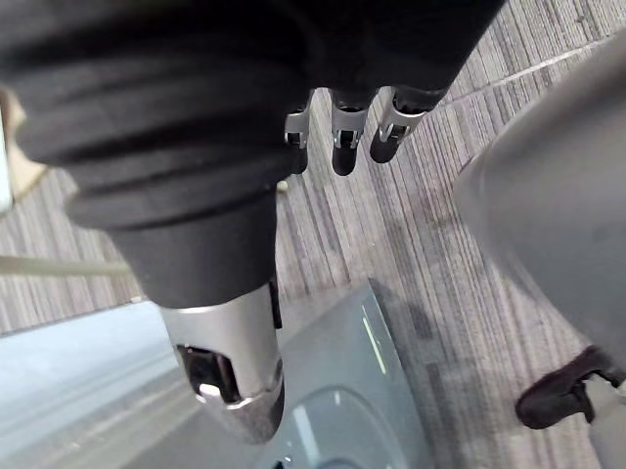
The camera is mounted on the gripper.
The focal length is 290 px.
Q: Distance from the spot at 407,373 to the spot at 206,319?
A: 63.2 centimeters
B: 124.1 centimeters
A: A
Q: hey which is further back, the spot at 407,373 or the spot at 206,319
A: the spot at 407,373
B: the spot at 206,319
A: A
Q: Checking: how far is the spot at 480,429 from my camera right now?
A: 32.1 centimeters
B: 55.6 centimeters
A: B
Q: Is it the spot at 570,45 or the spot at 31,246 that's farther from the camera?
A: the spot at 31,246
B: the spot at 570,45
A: A
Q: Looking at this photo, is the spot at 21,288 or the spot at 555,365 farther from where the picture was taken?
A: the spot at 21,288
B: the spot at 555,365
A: A
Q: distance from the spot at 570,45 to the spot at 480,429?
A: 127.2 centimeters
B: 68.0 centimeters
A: B
